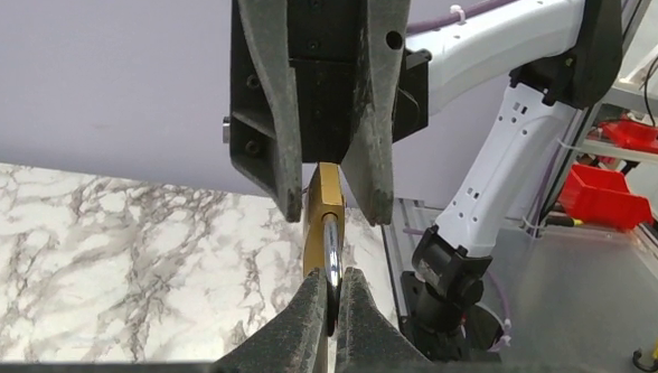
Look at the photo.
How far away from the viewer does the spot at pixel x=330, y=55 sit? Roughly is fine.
It's 227 mm away.
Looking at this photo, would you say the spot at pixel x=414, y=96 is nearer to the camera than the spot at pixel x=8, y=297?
yes
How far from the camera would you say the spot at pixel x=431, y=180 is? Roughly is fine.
893 mm from the camera.
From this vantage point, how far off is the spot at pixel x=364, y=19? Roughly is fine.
The spot at pixel x=364, y=19 sits about 210 mm away.
